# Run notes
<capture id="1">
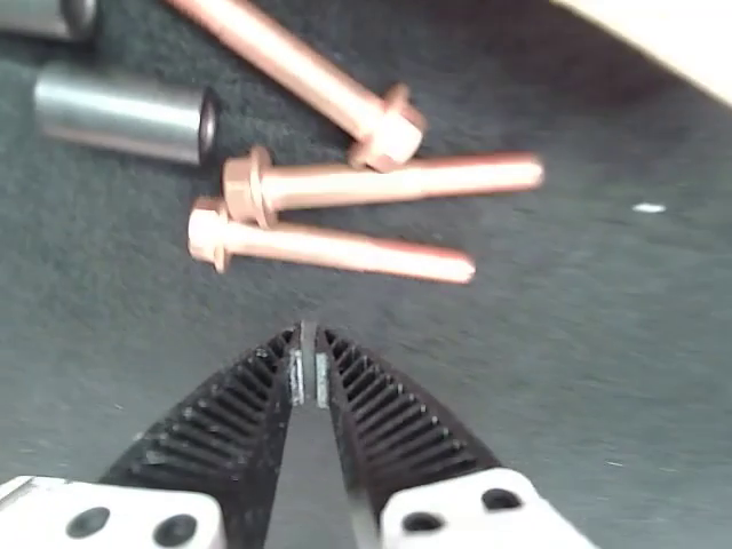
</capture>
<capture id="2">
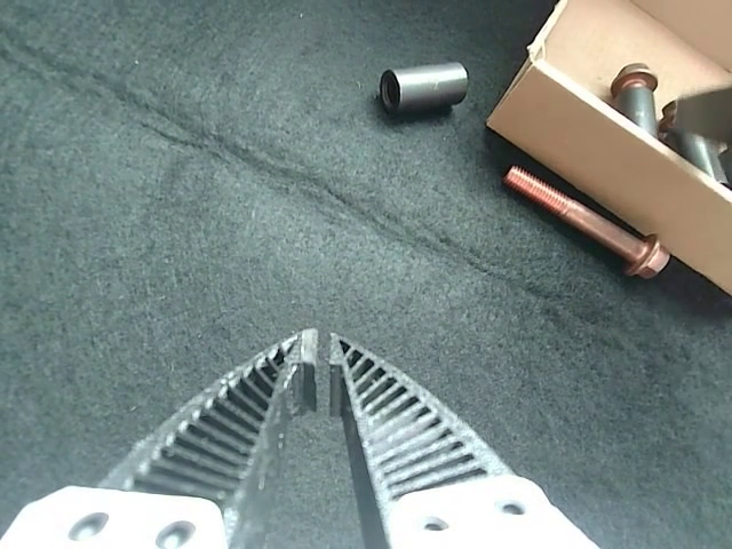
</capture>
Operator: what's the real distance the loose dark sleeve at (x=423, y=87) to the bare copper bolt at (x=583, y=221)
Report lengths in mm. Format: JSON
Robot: {"value_mm": 89}
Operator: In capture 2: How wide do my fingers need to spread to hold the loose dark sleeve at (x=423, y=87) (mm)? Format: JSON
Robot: {"value_mm": 20}
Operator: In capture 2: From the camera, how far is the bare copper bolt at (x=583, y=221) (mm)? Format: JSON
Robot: {"value_mm": 223}
